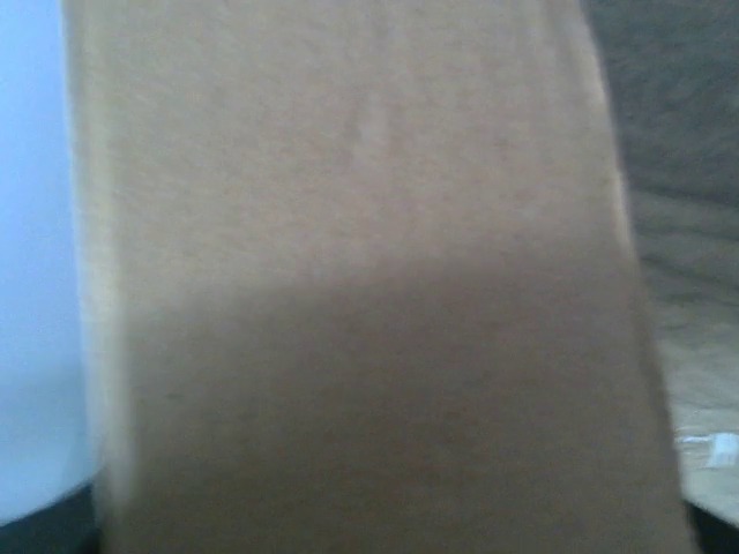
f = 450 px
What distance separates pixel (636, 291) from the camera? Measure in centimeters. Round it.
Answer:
~18 cm
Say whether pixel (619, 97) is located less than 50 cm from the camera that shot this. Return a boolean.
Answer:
True
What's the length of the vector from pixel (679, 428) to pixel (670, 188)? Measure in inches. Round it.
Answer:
~4 in
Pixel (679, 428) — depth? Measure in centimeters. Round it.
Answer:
~16 cm
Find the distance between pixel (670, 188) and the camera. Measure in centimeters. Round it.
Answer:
~18 cm
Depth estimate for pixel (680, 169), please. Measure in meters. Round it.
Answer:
~0.17 m
